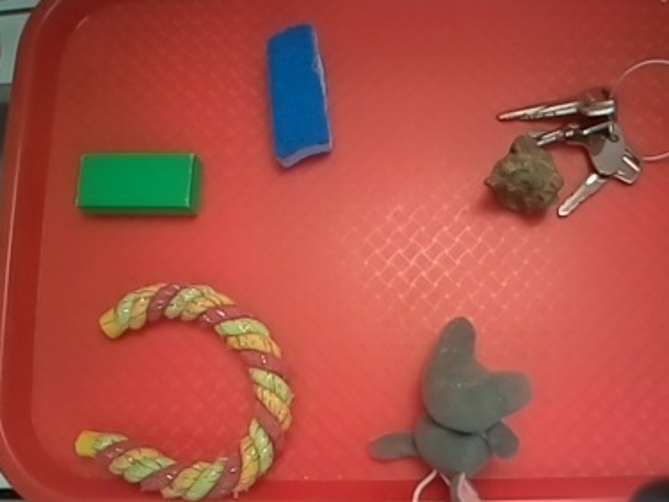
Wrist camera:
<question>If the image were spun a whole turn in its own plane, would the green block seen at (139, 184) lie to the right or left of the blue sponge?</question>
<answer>left</answer>
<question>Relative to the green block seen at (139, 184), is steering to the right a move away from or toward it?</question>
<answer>away from</answer>
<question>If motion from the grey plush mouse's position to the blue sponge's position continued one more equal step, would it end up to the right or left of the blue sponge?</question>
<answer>left</answer>
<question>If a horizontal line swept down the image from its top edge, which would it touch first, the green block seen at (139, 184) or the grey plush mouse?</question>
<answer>the green block</answer>
